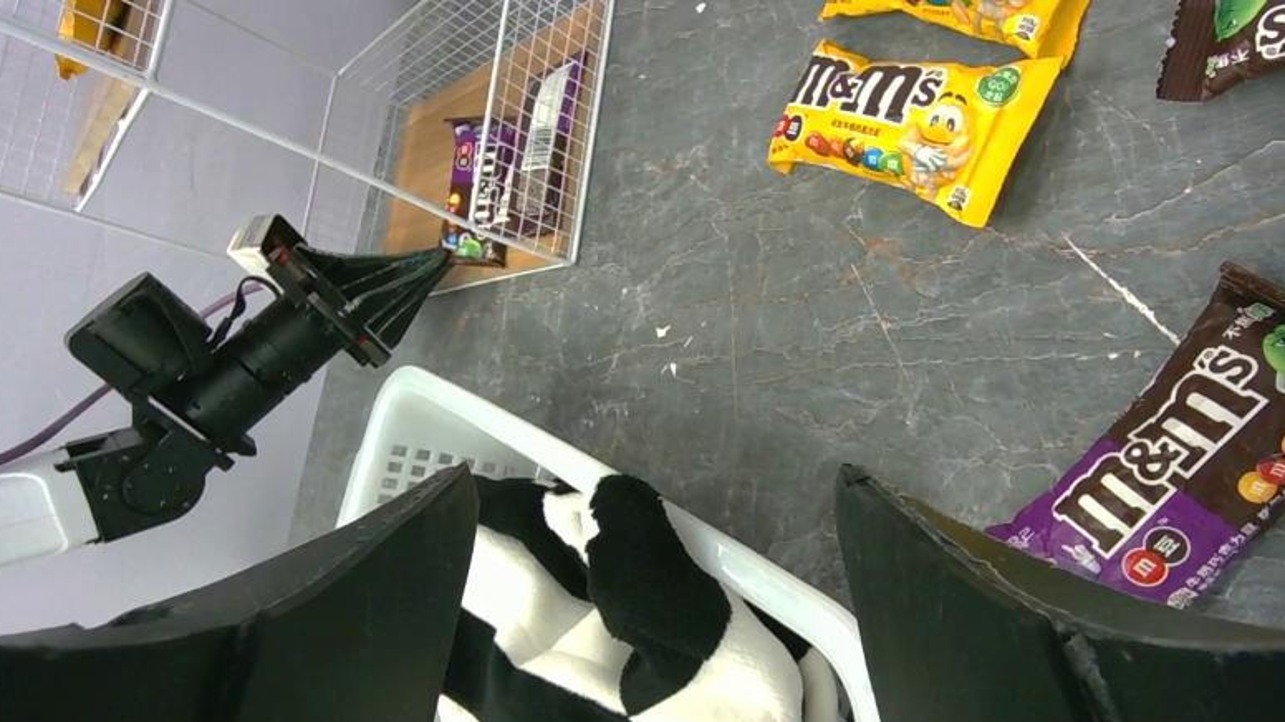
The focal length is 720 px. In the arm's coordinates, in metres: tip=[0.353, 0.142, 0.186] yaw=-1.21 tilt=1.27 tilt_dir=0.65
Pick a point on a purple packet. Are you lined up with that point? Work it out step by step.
Purple packet: pixel (1241, 429)
Where the gripper would land, going straight down: (972, 532)
Error right in the picture ≈ 0.089 m
Error up in the picture ≈ 0.022 m
Picture right, in the arm's axes = (cos(yaw), sin(yaw)) = (cos(-1.21), sin(-1.21)) = (0.353, -0.936)
Picture up, in the arm's axes = (-sin(yaw), cos(yaw)) = (0.936, 0.353)
Move = error right · picture right + error up · picture up = 0.089 · (0.353, -0.936) + 0.022 · (0.936, 0.353) = (0.052, -0.076) m
Target = tip + move = (0.353, 0.142) + (0.052, -0.076) = (0.405, 0.066) m
Distance to move = √(0.052² + (-0.076)²) = 0.092 m
Lined up (within 0.02 m)? 0.092 ≥ 0.02, so no
